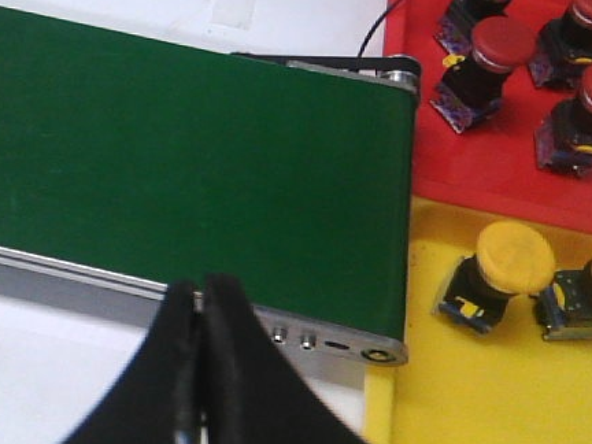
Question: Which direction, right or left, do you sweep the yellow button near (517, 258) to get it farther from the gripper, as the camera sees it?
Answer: right

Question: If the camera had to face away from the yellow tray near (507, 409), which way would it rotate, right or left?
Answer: left

